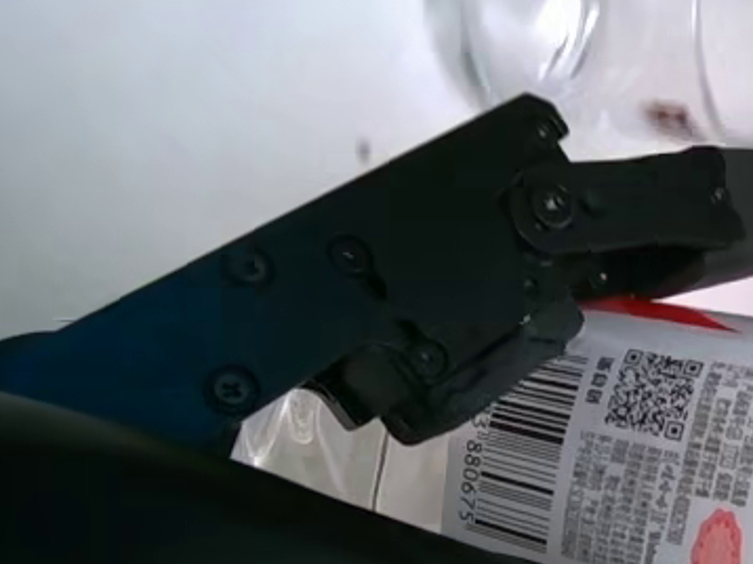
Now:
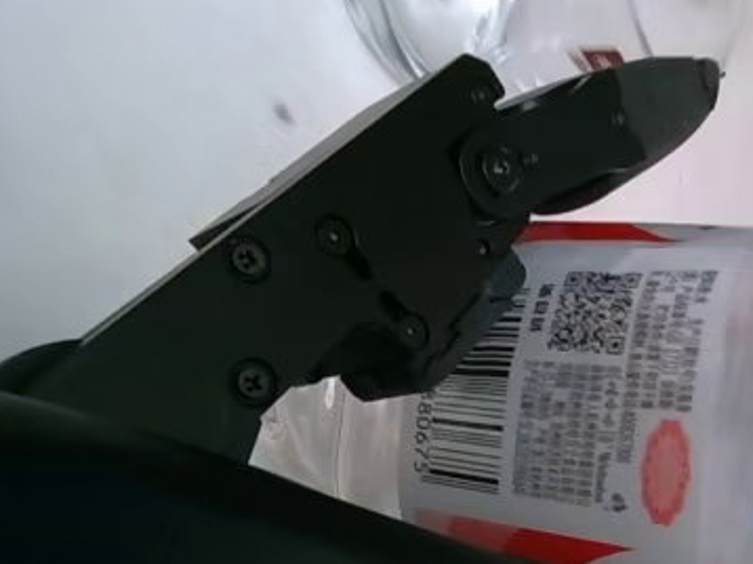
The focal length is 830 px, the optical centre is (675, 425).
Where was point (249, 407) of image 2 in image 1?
on the gripper
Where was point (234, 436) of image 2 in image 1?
on the gripper
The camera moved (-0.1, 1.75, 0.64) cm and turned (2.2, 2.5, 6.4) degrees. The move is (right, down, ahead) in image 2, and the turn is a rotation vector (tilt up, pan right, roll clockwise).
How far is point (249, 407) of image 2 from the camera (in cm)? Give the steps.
Same point in image 1: it moves with the camera, so can't triangulate
Depth ~ 7.1 cm
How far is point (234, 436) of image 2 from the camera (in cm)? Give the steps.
Same point in image 1: it moves with the camera, so can't triangulate
Depth ~ 7.0 cm
